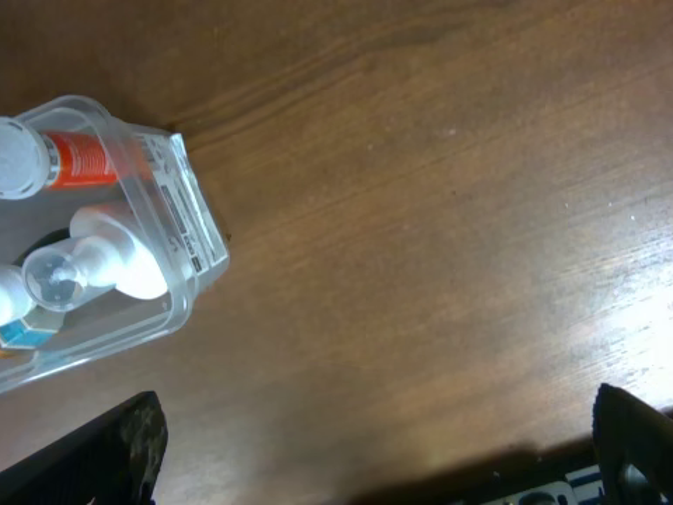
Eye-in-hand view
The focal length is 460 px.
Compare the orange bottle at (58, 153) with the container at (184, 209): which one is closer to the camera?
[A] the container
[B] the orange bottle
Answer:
B
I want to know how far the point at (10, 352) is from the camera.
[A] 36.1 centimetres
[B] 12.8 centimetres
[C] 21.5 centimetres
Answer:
A
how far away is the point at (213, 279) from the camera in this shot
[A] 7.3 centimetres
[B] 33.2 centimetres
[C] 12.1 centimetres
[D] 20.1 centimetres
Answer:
B
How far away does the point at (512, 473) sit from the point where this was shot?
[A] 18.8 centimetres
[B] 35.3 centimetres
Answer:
B
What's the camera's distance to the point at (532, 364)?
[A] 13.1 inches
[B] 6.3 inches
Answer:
A
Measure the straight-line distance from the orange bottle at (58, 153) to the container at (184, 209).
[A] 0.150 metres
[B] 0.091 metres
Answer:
B
